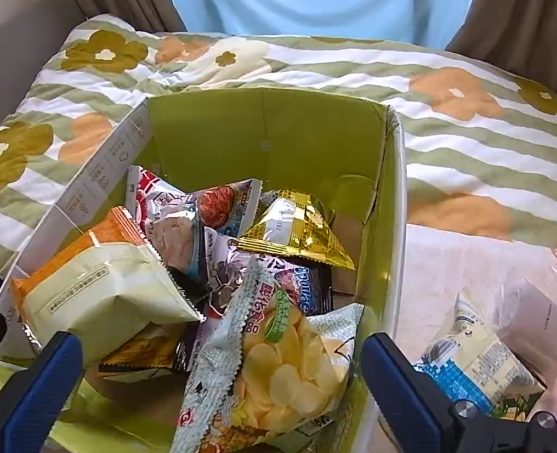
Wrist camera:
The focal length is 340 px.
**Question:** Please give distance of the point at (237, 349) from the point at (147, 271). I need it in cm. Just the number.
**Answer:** 8.0

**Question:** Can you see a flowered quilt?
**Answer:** Yes

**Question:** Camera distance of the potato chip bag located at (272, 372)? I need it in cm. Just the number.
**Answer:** 15.0

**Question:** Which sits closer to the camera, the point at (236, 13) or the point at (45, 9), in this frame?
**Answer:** point at (45, 9)

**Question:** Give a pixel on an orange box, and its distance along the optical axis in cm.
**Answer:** Orange box not found

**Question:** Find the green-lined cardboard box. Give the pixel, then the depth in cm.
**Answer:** (272, 130), 32.1 centimetres

